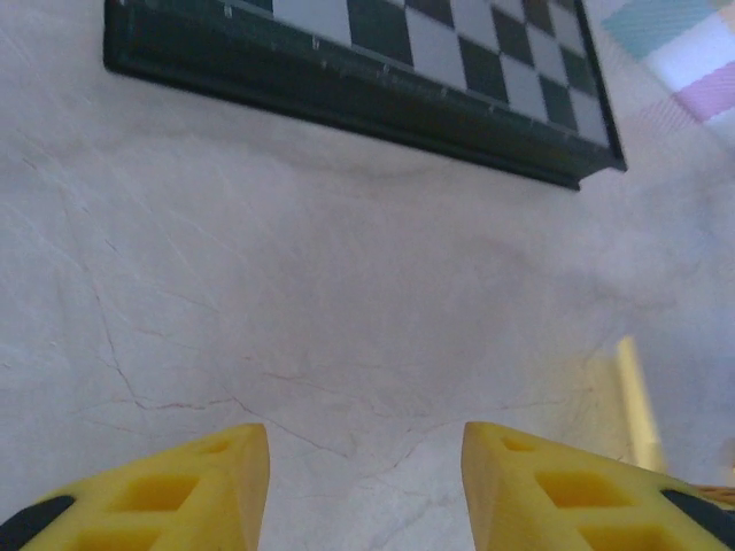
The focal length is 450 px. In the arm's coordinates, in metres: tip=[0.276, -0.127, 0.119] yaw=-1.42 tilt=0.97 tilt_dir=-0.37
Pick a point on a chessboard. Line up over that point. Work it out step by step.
Chessboard: pixel (379, 52)
Spot straight below the gripper: (205, 442)
Offset right in the image ≈ 0.051 m
Offset up in the image ≈ 0.182 m
Image right, in the arm's axes = (cos(yaw), sin(yaw)) = (cos(-1.42), sin(-1.42)) = (0.150, -0.989)
Image up, in the arm's axes = (-sin(yaw), cos(yaw)) = (0.989, 0.150)
Move = offset right × image right + offset up × image up = 0.051 × (0.150, -0.989) + 0.182 × (0.989, 0.150) = (0.188, -0.023) m
Goal = tip + move = (0.276, -0.127) + (0.188, -0.023) = (0.464, -0.150) m
Length of the move = √(0.188² + (-0.023)²) = 0.189 m
Already lined up (within 0.02 m)? 0.189 ≥ 0.02, so no
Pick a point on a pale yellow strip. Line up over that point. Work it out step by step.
Pale yellow strip: pixel (634, 402)
Spot straight below the gripper: (205, 442)
Offset right in the image ≈ 0.332 m
Offset up in the image ≈ 0.025 m
Image right, in the arm's axes = (cos(yaw), sin(yaw)) = (cos(-1.42), sin(-1.42)) = (0.150, -0.989)
Image up, in the arm's axes = (-sin(yaw), cos(yaw)) = (0.989, 0.150)
Move = offset right × image right + offset up × image up = 0.332 × (0.150, -0.989) + 0.025 × (0.989, 0.150) = (0.075, -0.325) m
Goal = tip + move = (0.276, -0.127) + (0.075, -0.325) = (0.351, -0.452) m
Length of the move = √(0.075² + (-0.325)²) = 0.334 m
Already lined up (within 0.02 m)? 0.334 ≥ 0.02, so no
